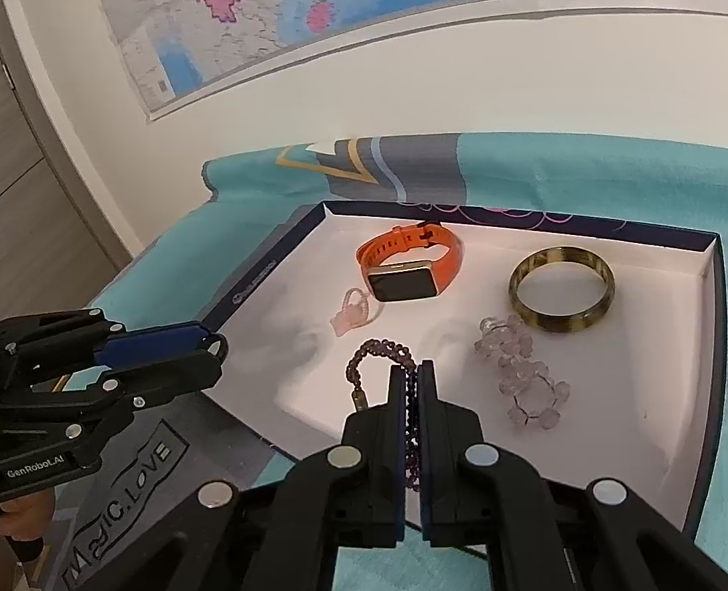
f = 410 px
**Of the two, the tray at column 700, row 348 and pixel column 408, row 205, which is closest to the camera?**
The tray at column 700, row 348.

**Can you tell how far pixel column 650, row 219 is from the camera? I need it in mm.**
Approx. 239 mm.

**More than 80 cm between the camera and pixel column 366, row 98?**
No.

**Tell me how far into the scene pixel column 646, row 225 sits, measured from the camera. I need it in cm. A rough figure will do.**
Approx. 19 cm.

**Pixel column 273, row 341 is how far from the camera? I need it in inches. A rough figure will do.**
Approx. 11 in.

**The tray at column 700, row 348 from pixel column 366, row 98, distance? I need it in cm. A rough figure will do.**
Approx. 34 cm.

